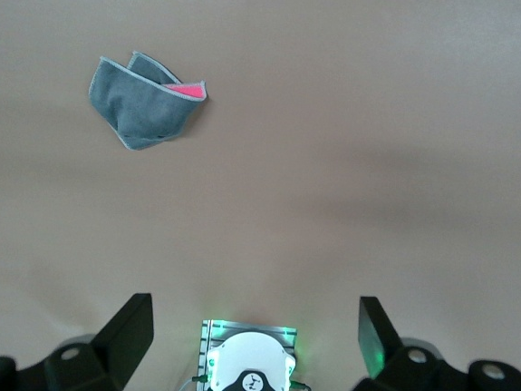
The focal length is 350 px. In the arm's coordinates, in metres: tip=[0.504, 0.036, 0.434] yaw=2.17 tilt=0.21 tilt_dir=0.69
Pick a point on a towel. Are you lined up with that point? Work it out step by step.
Towel: pixel (146, 104)
Going straight down, the gripper lands at: (267, 124)
Gap right in the picture: about -0.181 m
Gap up in the picture: about 0.040 m
Picture right, in the arm's axes = (cos(yaw), sin(yaw)) = (cos(2.17), sin(2.17)) = (-0.564, 0.826)
Picture up, in the arm's axes = (-sin(yaw), cos(yaw)) = (-0.826, -0.564)
Move = gap right * picture right + gap up * picture up = -0.181 * (-0.564, 0.826) + 0.040 * (-0.826, -0.564) = (0.069, -0.172) m
Goal = tip + move = (0.504, 0.036) + (0.069, -0.172) = (0.573, -0.136) m
Distance to move = sqrt(0.069^2 + (-0.172)^2) = 0.185 m
Lined up (within 0.02 m)? 0.185 >= 0.02, so no
